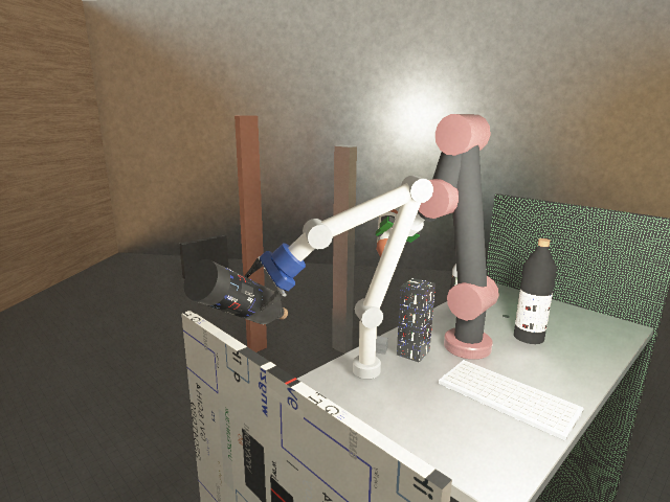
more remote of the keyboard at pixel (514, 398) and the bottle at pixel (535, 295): the bottle
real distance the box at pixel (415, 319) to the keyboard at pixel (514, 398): 30 centimeters
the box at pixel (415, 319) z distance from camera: 120 centimeters
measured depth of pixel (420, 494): 50 centimeters
